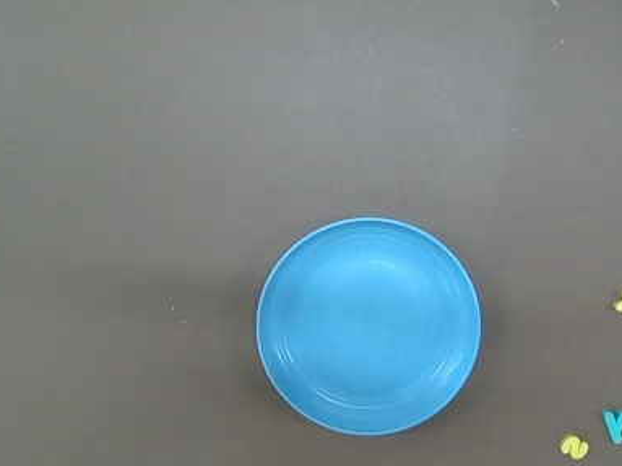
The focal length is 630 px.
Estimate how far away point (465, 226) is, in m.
0.57
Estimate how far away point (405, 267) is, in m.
0.57
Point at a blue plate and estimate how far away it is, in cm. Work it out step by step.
Pixel: (371, 310)
Endpoints: (257, 326), (479, 326)
Size in the image = 479 - 257 = 222 px
Physical size: about 19.7 cm
Depth = focal length * physical size / size in the image = 630 * 19.7 / 222 = 55.9 cm
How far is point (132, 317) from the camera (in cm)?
57.3
